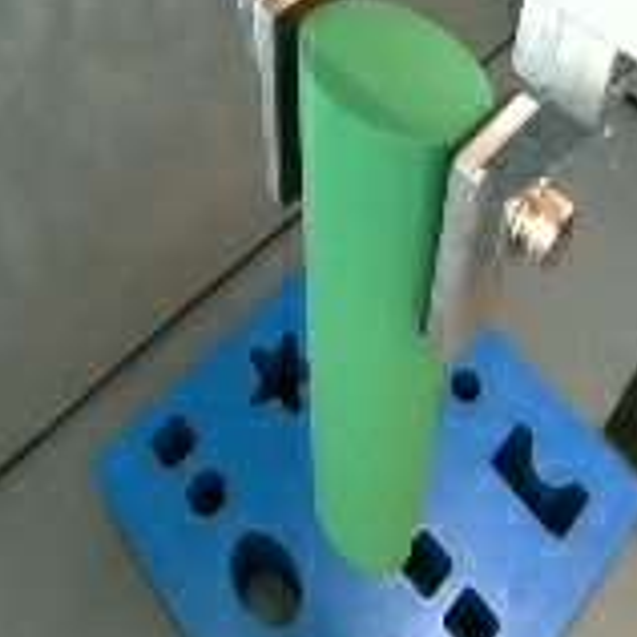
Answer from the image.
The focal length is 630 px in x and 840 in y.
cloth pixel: not found
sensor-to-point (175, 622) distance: 371 mm
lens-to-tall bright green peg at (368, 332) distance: 149 mm
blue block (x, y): (526, 566)
